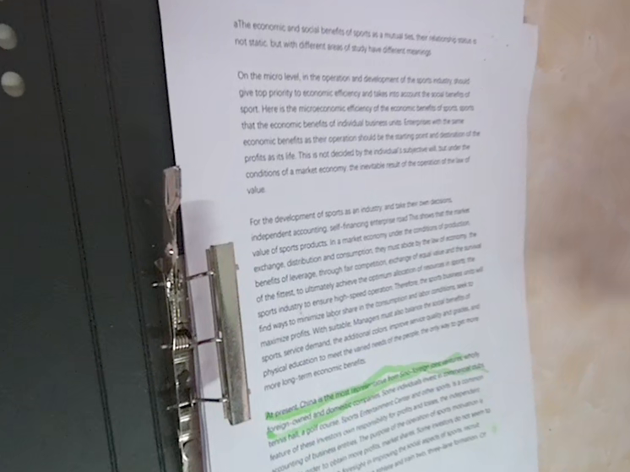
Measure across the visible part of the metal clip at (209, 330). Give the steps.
True size ≈ 3.0 cm
Opposite edges: (170, 334), (241, 327)
Size in the image = √((241 − 170)² + (334 − 327)²) = 71 px
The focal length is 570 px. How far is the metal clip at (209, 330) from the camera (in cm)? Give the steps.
Depth = focal length × true size / size in the image = 570 × 3.0 / 71 = 24.1 cm
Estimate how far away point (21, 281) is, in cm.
20.7
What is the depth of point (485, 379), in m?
0.331
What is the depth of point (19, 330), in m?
0.209
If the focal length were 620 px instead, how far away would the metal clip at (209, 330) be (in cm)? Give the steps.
Depth = focal length × true size / size in the image = 620 × 3.0 / 71 = 26.2 cm
